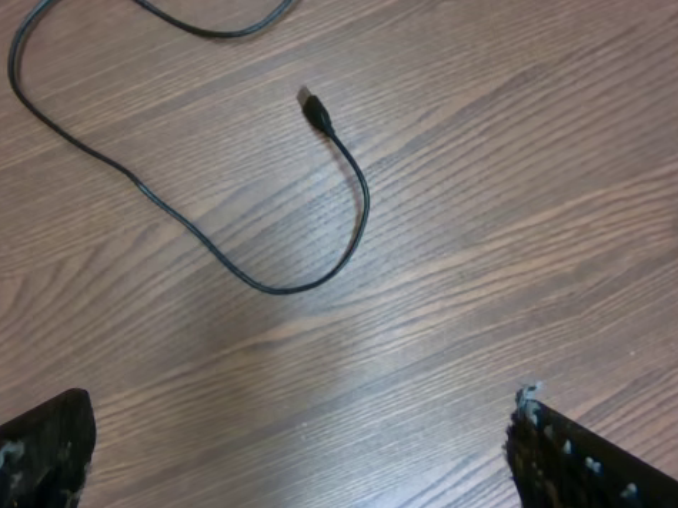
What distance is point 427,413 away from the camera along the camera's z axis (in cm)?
39.5

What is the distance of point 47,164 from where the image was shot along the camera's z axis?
0.372 m

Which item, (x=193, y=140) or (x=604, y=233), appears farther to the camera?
(x=604, y=233)

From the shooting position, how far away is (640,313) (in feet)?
1.361

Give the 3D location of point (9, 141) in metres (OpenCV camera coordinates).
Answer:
(-0.278, -0.094, 0.370)

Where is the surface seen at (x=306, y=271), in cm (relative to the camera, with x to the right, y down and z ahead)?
(-2.8, 1.5, 38.9)

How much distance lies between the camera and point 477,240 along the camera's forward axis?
1.324 ft

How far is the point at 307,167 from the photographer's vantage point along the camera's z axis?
1.287ft

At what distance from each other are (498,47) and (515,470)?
39.9 centimetres

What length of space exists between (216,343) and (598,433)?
0.334 m

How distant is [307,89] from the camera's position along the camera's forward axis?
395 mm

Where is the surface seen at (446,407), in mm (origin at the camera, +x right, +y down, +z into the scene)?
(89, 129, 397)

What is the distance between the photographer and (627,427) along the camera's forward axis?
411 mm

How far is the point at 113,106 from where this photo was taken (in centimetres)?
37.9

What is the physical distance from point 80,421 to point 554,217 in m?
0.405

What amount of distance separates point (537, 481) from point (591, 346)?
370mm

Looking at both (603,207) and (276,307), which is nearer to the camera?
(276,307)

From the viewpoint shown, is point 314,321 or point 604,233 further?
point 604,233

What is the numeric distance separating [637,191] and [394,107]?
0.224 meters

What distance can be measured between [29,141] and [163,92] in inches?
4.74

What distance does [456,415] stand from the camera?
15.64 inches
